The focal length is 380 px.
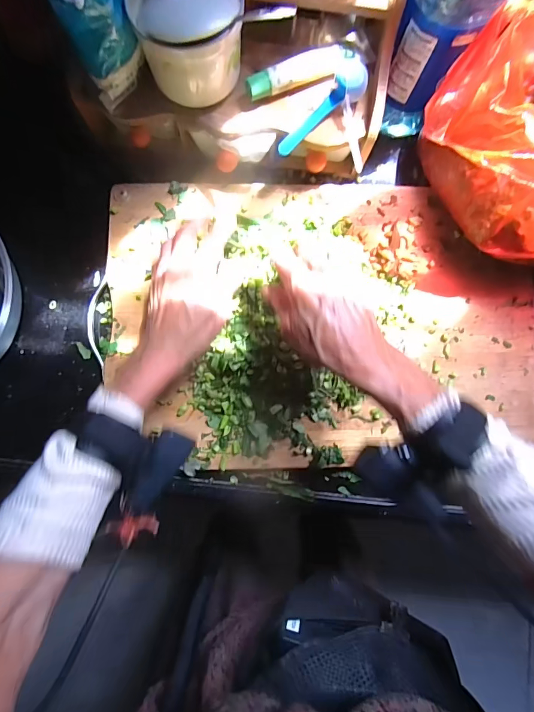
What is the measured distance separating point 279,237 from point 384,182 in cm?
16.8

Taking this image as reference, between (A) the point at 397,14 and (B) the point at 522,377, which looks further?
(B) the point at 522,377

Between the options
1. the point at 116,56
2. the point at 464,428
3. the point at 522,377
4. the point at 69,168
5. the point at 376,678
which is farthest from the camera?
the point at 69,168

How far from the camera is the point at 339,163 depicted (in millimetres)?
467

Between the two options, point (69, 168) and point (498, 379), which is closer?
point (498, 379)

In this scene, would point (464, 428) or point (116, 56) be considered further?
point (116, 56)

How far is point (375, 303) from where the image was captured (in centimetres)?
43.2

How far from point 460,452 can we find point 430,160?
34.2cm

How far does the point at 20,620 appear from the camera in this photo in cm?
23.4

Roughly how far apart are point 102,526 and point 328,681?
0.21 meters

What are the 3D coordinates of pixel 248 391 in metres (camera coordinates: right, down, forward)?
(-0.020, 0.037, 0.407)

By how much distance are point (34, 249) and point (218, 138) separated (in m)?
0.34

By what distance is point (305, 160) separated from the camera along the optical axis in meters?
0.45

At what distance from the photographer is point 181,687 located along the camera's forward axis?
352 mm

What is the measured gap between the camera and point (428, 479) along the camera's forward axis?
0.891ft

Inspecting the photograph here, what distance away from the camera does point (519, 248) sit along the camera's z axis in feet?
1.31

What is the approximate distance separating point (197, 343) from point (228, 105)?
26.4 cm

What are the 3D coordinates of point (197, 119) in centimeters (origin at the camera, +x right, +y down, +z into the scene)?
(-7.4, -25.1, 40.3)

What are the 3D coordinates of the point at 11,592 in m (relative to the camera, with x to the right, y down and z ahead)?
(-0.154, 0.143, 0.230)

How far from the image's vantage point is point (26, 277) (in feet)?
1.84

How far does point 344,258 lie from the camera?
43.3 centimetres

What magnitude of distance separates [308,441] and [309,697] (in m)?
0.21

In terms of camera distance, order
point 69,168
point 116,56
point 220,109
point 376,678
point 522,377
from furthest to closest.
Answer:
point 69,168 > point 522,377 > point 220,109 > point 116,56 > point 376,678
